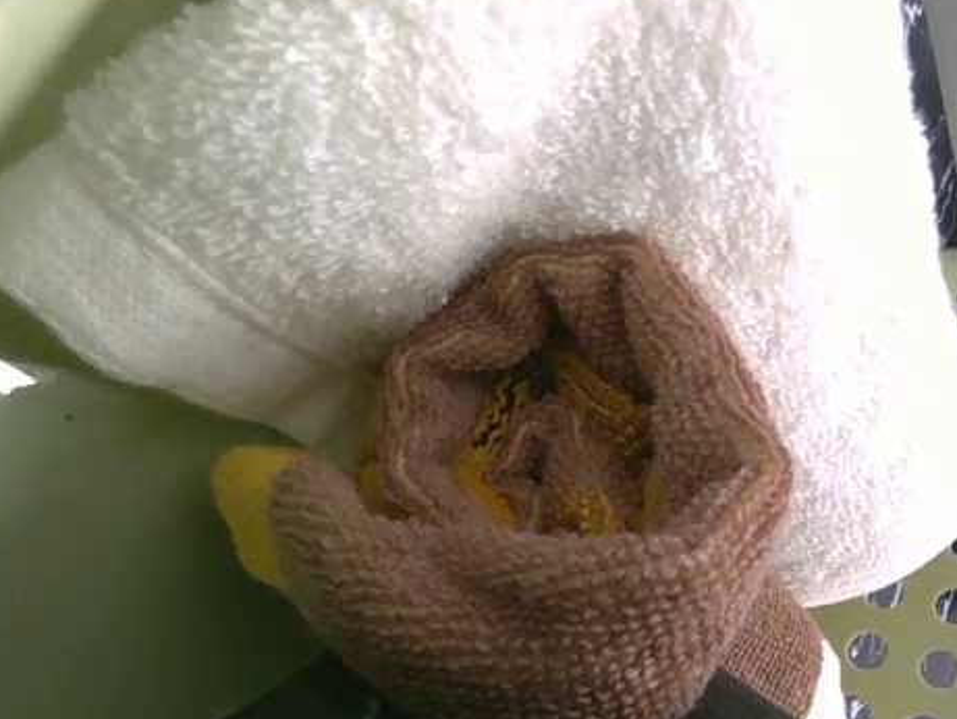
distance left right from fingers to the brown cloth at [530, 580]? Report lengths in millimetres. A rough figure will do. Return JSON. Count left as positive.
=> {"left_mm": -1}
